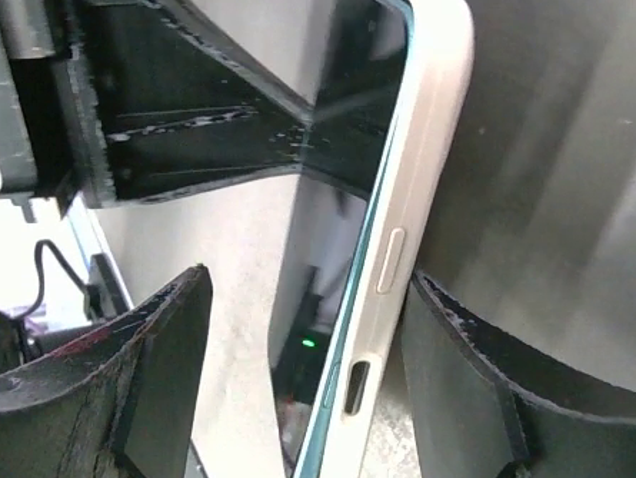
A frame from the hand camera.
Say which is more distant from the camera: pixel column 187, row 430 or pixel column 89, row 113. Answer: pixel column 89, row 113
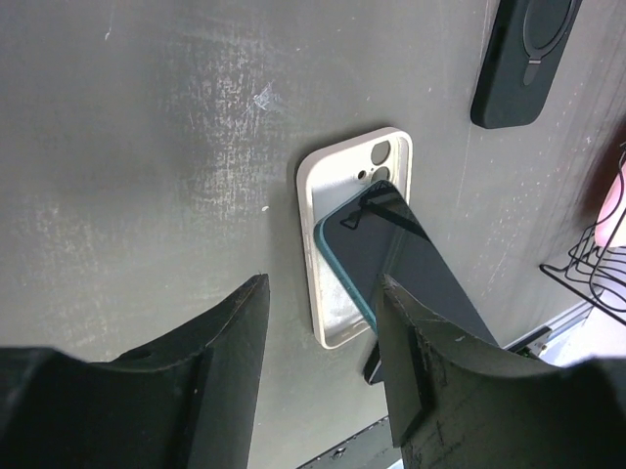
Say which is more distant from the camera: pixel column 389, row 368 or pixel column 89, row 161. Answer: pixel column 89, row 161
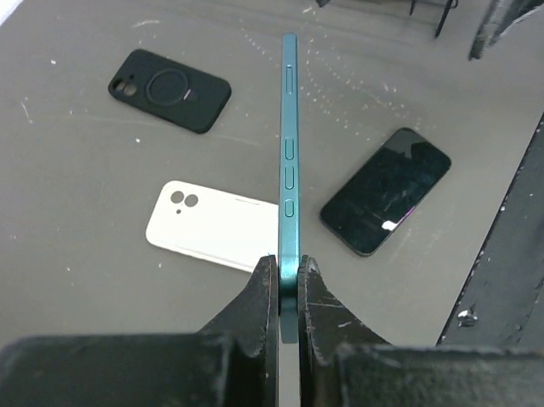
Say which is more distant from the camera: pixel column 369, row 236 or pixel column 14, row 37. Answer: pixel column 14, row 37
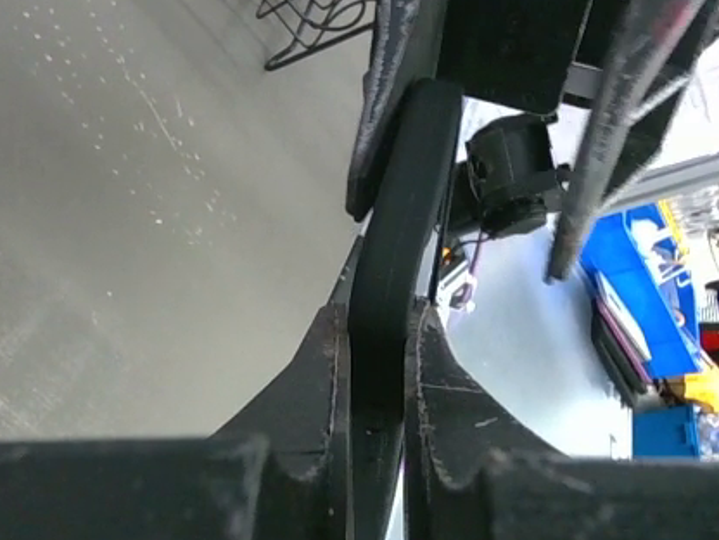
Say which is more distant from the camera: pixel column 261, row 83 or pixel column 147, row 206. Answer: pixel column 261, row 83
